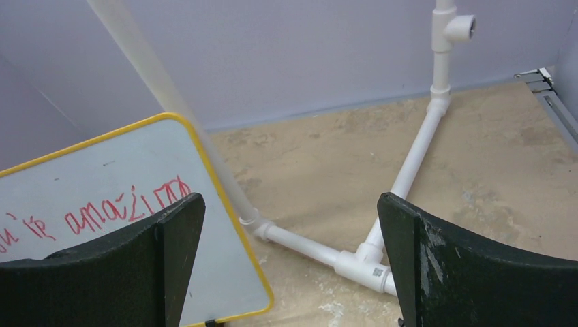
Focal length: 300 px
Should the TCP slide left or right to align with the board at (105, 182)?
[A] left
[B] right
[A] left

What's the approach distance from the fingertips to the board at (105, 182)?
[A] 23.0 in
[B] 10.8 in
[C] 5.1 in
[C] 5.1 in

